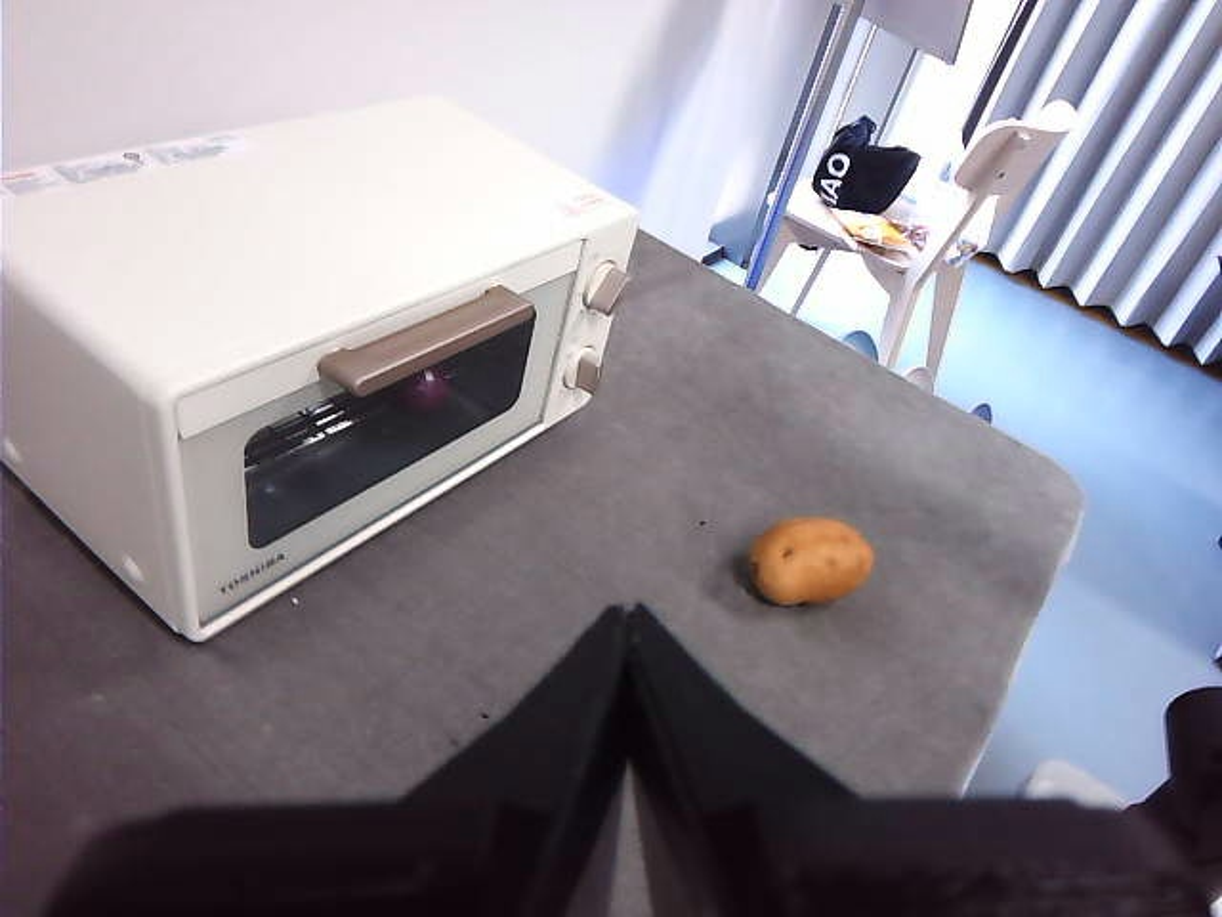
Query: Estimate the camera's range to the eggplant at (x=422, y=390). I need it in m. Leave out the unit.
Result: 0.531
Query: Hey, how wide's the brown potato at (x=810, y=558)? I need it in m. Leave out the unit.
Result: 0.061
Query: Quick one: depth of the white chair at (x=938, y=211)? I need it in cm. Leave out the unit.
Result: 191.7
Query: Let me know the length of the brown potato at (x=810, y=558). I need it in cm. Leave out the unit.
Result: 9.0
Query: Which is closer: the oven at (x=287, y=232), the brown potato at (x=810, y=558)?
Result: oven
